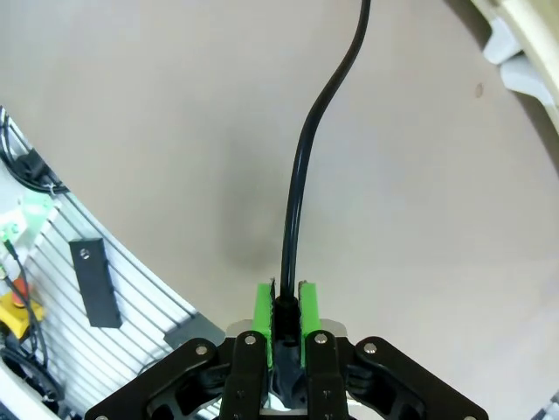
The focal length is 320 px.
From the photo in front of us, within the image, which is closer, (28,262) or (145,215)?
(145,215)

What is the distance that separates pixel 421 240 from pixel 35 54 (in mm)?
452

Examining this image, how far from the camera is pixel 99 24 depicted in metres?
0.232

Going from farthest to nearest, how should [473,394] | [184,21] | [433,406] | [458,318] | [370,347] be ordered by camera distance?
[473,394]
[458,318]
[184,21]
[370,347]
[433,406]

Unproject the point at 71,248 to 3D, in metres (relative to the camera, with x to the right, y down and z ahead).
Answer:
(-0.321, 0.047, 0.413)

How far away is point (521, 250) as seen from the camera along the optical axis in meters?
0.297

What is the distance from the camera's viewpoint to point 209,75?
0.821ft

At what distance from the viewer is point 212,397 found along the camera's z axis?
9.9 cm

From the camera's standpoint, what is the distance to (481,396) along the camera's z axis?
0.349 metres

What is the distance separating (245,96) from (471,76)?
22.3 centimetres

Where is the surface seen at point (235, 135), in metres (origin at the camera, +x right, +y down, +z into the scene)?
(-0.038, -0.070, 0.263)

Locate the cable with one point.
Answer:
[302, 175]

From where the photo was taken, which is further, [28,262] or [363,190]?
[28,262]

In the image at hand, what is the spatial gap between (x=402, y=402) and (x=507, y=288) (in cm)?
33.3

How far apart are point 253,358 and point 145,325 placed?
43.7 cm

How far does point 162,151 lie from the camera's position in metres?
0.264

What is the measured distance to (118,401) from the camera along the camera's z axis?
0.073m

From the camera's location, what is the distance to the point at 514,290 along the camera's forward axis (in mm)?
309
